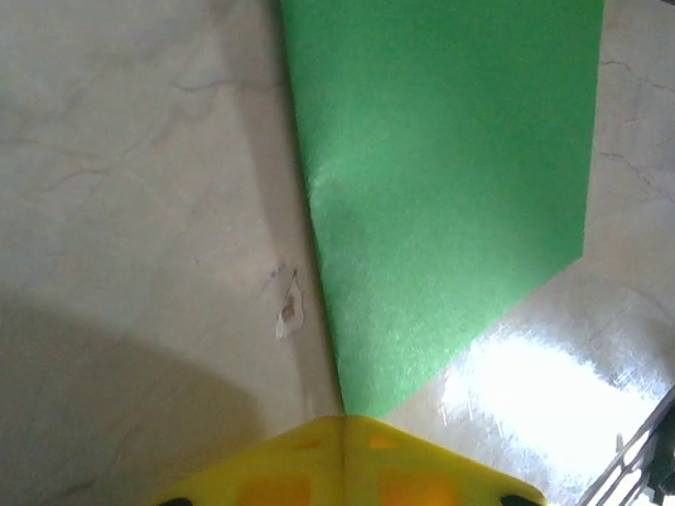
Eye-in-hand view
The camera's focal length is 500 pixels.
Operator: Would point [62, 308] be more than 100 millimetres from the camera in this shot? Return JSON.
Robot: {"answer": false}
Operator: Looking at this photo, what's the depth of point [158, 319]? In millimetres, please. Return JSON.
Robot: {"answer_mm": 69}
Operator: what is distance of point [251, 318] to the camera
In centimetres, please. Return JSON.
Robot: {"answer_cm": 7.9}
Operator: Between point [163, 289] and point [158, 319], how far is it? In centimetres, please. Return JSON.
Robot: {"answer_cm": 0.4}
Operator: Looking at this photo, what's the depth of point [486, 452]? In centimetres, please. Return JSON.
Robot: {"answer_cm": 14.6}
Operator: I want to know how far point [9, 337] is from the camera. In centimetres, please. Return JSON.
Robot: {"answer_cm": 5.7}
